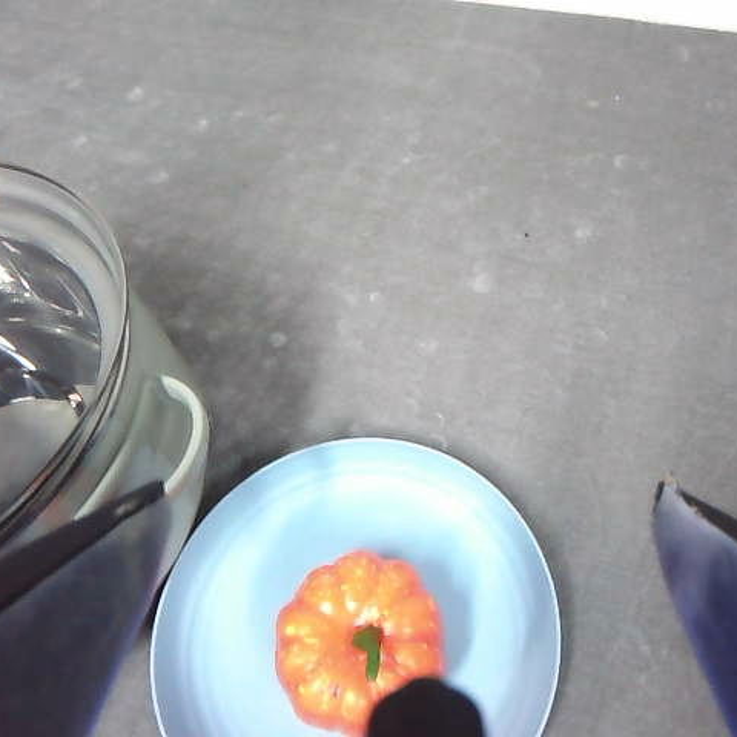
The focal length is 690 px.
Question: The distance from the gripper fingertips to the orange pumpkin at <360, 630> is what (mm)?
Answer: 196mm

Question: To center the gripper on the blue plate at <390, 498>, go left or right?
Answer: left

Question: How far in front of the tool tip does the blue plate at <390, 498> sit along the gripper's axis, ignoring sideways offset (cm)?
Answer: 22.7cm

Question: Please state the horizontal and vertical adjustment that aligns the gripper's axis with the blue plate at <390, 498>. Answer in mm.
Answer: left by 13mm, down by 142mm

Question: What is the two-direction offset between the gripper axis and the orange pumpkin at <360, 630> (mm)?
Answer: left by 24mm, down by 147mm

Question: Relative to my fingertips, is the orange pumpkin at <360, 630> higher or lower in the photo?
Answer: lower

